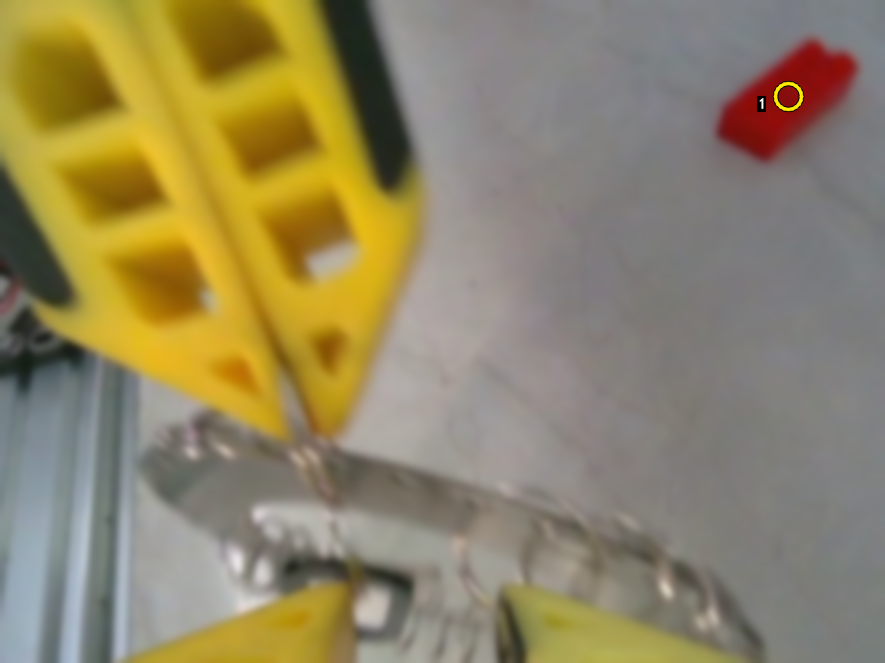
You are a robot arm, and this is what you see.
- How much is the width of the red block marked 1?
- 3.6 cm
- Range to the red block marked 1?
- 31.6 cm
